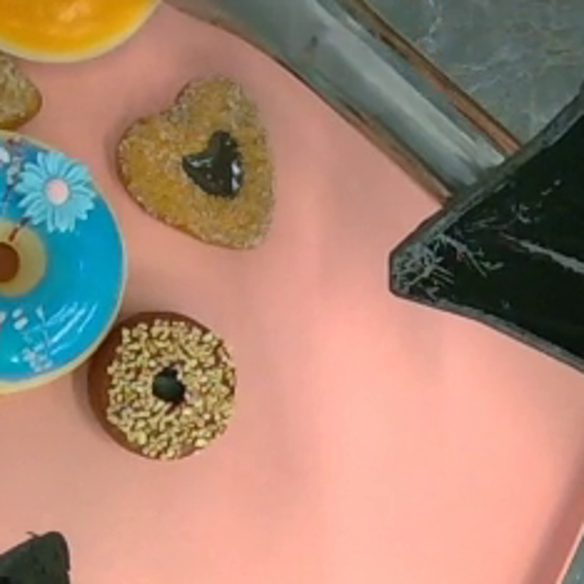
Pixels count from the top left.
Question: How far does the orange donut at column 46, row 6 lie from the point of view of this shot? A rough figure will do. Say it as you would aloud.
Answer: Twenty-six centimetres

Question: Can the hand, opened 10 centimetres, get around the brown cookie at column 195, row 158?
Answer: Yes

Question: gripper aperture needed for the sesame donut at column 163, row 375? A rough figure will do. Say it as you would aloud.
Answer: Four centimetres

Question: Work out how far the orange donut at column 46, row 6 is from the sesame donut at column 163, row 375. A rough figure will do. Say it as you would aloud.
Answer: Eleven centimetres

